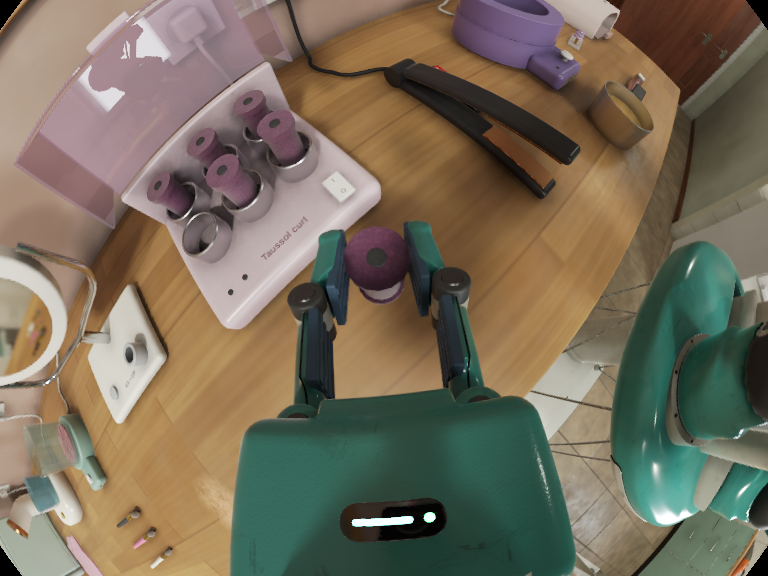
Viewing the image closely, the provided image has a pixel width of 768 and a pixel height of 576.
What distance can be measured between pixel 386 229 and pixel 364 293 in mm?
62

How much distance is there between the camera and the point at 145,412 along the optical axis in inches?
9.74

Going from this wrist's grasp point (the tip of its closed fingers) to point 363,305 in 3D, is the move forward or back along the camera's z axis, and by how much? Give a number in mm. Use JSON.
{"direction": "forward", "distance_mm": 126}

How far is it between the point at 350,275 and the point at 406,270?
26mm

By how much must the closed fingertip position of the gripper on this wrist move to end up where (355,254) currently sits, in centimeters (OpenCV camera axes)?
(-1.0, -0.3, -0.4)

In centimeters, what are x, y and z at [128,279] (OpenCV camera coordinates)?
(-36.2, -1.2, 27.8)

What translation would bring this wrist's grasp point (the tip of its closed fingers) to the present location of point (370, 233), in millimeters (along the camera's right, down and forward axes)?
(-3, -13, -3)

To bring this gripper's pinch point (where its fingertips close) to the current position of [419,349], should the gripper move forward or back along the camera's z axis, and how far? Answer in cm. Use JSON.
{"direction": "forward", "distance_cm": 11.8}

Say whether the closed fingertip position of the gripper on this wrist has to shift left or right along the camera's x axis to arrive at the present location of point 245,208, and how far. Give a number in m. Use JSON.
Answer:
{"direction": "left", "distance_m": 0.115}

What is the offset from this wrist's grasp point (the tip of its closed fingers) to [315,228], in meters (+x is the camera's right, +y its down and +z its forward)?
(-0.056, -0.038, 0.098)

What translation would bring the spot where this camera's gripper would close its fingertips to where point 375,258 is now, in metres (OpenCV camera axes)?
(-0.001, -0.001, -0.005)

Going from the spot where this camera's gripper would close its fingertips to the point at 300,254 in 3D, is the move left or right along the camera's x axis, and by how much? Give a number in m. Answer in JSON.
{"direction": "left", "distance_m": 0.069}

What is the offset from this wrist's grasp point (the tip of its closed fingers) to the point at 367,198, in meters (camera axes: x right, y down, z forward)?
(-0.012, -0.068, 0.107)

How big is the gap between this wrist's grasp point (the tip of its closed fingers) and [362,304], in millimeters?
131

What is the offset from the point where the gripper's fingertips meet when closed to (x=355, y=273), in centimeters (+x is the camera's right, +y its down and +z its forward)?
(-1.0, 0.6, -0.6)

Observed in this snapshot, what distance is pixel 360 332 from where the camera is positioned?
25.8 centimetres

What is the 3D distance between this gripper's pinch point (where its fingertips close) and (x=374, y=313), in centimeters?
13.0

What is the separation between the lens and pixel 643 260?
111.1 centimetres

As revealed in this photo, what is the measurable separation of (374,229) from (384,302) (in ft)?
0.209

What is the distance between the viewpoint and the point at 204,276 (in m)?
0.231
